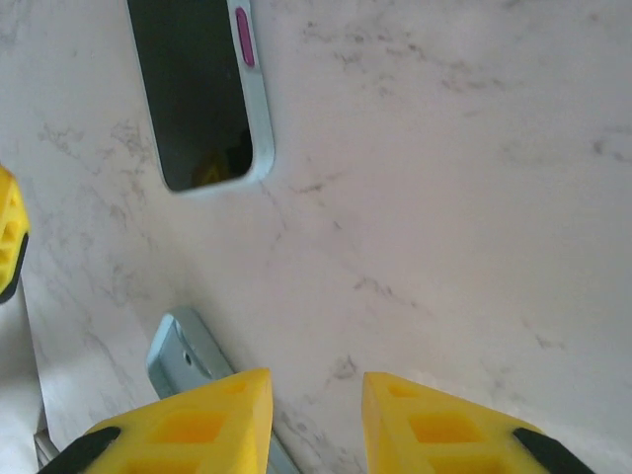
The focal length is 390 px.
fingertips to the pink button near (242,19) - 131mm
